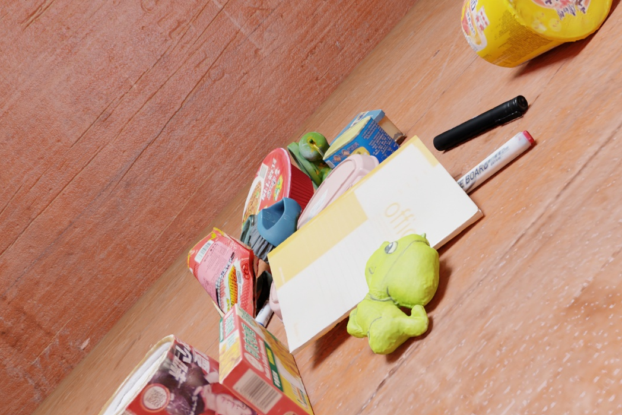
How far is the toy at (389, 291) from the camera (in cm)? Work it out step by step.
Endpoints: (418, 234), (378, 354)
Actual size ≈ 9.8 cm
Apparent size = √((418 - 378)² + (354 - 234)²) = 126 px
Focal length ≈ 540 px
Distance from the camera = focal length · actual size / apparent size = 540 · 9.8 / 126 = 42.0 cm
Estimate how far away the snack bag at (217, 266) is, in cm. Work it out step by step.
Endpoints: (203, 238), (254, 315)
Actual size ≈ 13.3 cm
Apparent size = √((254 - 203)² + (315 - 238)²) = 92 px
Distance from the camera = focal length · actual size / apparent size = 540 · 13.3 / 92 = 78.1 cm
